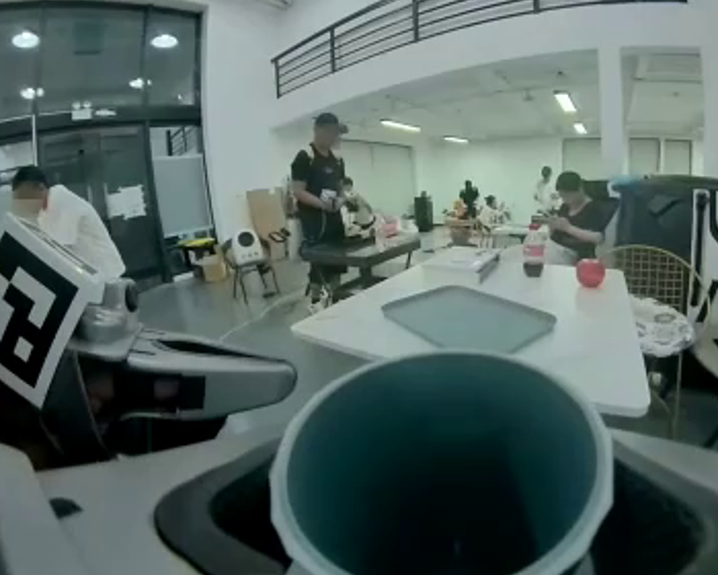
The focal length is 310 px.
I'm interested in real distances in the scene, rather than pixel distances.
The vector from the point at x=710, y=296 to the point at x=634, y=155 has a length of 5.55 metres.
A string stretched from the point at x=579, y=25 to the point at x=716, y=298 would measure 2.83 metres.
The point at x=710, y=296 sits 0.76 metres from the camera.
